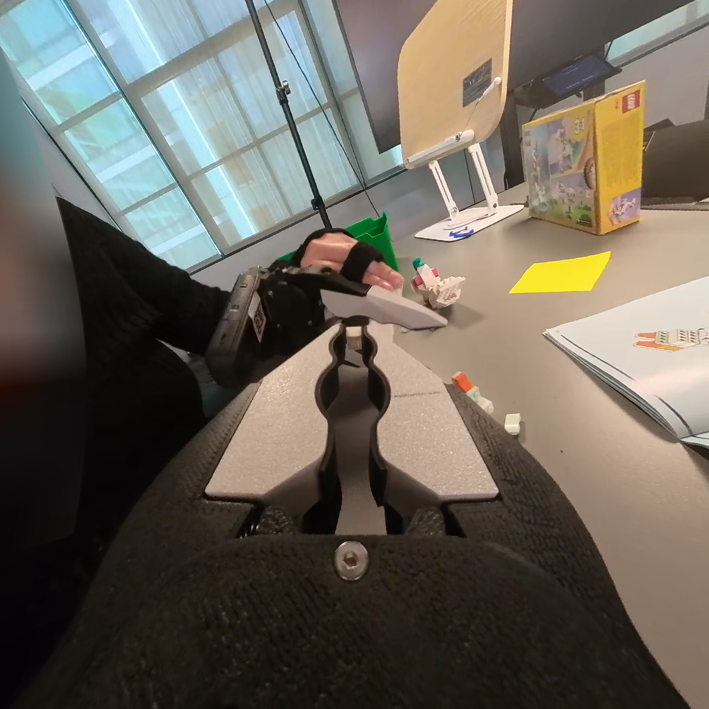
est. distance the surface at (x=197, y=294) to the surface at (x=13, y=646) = 14 inches.
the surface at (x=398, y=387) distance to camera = 4 inches.
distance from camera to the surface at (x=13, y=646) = 8 inches.
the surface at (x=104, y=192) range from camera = 104 inches.
